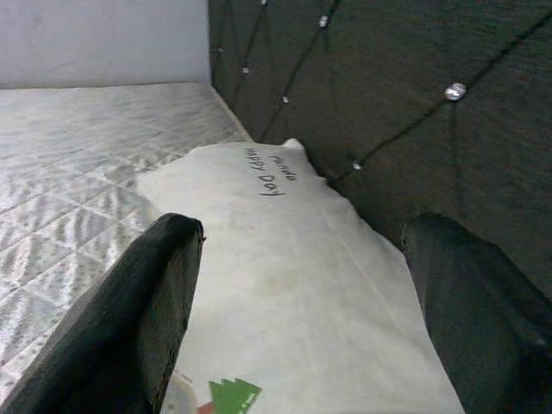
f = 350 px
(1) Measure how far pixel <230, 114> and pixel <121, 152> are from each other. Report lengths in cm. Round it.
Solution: 36cm
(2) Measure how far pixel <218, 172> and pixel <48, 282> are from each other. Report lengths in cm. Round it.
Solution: 31cm
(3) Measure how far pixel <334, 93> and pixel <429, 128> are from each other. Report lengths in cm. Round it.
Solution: 21cm
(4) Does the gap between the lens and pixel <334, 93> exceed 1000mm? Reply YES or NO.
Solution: NO
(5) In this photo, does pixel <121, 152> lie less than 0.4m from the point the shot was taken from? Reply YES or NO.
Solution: NO
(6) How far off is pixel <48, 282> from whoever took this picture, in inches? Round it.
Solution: 21in
